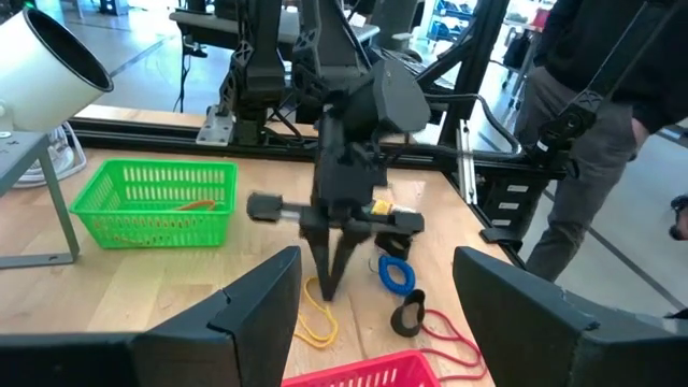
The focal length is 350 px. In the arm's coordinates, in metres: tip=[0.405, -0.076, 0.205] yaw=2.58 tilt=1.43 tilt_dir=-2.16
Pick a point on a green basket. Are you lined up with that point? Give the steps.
Green basket: pixel (132, 197)
Spot straight below the gripper: below the picture
Offset right in the picture ≈ -0.257 m
Offset up in the picture ≈ 0.298 m
Picture right, in the arm's axes = (cos(yaw), sin(yaw)) = (cos(2.58), sin(2.58)) = (-0.846, 0.533)
Picture up, in the arm's axes = (-sin(yaw), cos(yaw)) = (-0.533, -0.846)
Move = offset right × picture right + offset up × picture up = -0.257 × (-0.846, 0.533) + 0.298 × (-0.533, -0.846) = (0.059, -0.389) m
New position = tip + move = (0.405, -0.076) + (0.059, -0.389) = (0.464, -0.465) m
Length of the move = √(0.059² + (-0.389)²) = 0.393 m
Lined up (within 0.02 m)? 0.393 ≥ 0.02, so no
